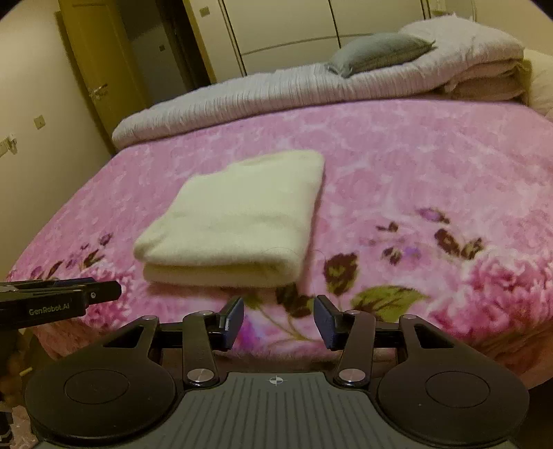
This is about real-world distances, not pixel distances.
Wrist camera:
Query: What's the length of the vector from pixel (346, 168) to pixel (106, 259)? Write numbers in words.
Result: twenty inches
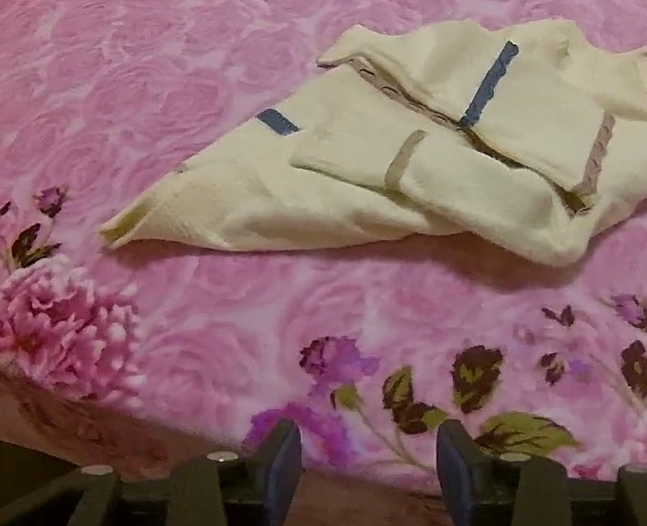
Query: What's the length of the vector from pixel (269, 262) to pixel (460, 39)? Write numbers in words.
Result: fifteen inches
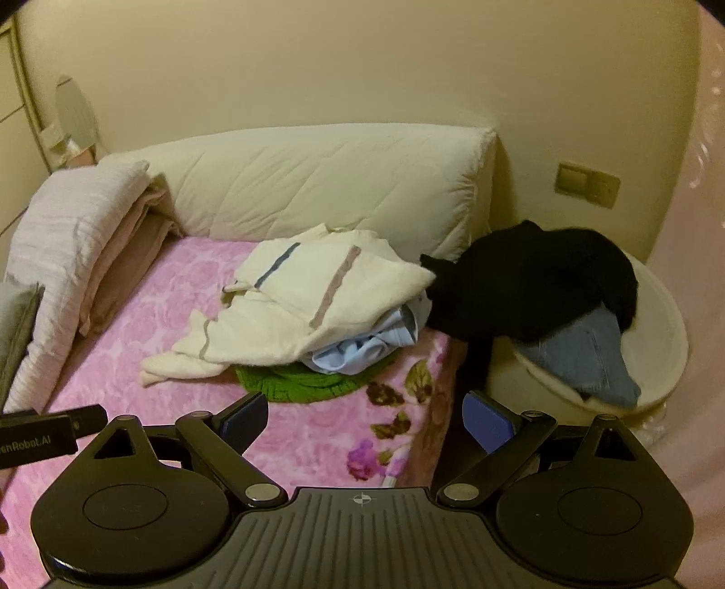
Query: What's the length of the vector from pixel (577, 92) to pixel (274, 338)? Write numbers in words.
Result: thirty-three inches
